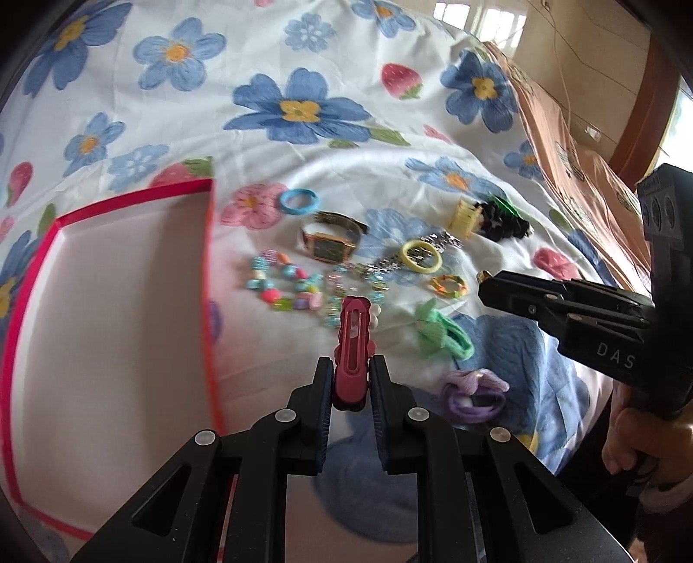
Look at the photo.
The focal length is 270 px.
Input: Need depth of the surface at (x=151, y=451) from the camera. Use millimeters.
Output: Approximately 103 mm.
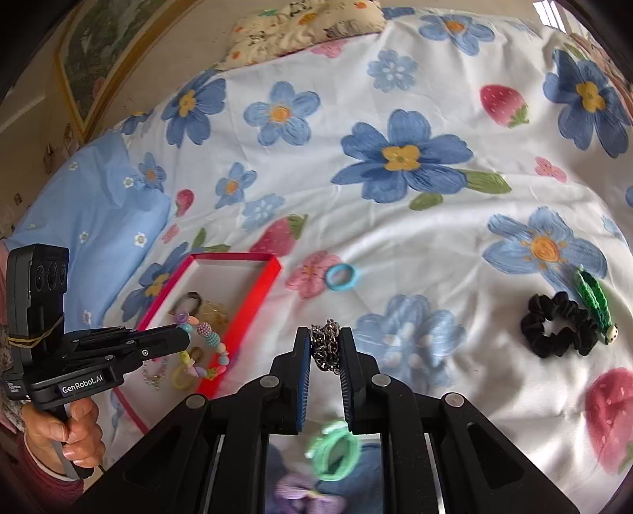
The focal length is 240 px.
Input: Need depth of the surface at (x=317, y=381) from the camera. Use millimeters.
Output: Approximately 209 mm.
